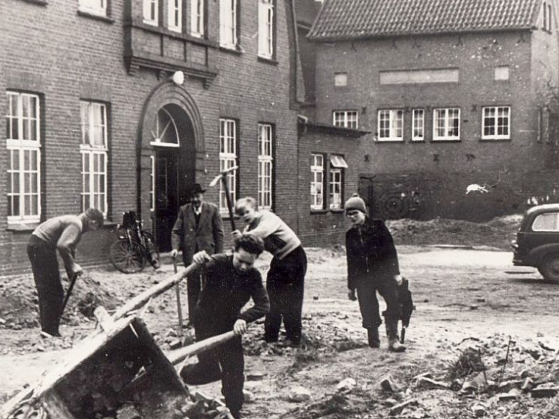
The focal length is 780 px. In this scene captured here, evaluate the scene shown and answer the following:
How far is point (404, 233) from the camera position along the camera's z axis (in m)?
12.7

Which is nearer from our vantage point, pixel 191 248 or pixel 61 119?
pixel 61 119

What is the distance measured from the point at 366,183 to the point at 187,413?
374 inches

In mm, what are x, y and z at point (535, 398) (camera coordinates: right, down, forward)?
(2102, 1554, 6398)

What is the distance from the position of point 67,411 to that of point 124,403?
444 millimetres

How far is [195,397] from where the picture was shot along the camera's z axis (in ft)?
19.1

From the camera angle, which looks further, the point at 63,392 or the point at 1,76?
the point at 1,76

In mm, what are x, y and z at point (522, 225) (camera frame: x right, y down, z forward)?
(3765, 246, 12026)

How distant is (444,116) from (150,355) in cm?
2120

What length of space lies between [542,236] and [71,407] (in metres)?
8.41

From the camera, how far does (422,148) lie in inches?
972

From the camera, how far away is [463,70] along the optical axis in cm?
2399

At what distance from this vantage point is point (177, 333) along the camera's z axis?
8311 mm

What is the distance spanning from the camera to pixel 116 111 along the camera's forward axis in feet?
28.7

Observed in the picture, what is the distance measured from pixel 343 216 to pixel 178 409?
26.8 ft

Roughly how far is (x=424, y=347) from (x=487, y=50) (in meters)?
16.4

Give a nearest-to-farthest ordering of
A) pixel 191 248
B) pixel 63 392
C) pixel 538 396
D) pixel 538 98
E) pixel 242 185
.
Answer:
1. pixel 63 392
2. pixel 538 396
3. pixel 191 248
4. pixel 242 185
5. pixel 538 98

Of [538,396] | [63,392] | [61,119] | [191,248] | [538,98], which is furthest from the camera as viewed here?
[538,98]

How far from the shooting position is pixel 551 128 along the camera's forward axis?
17.3m

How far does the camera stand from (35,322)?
322 inches

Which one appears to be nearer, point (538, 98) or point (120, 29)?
point (120, 29)

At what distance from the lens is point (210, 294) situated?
6202mm

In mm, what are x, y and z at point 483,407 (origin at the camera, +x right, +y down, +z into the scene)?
(1672, 1622, 6370)
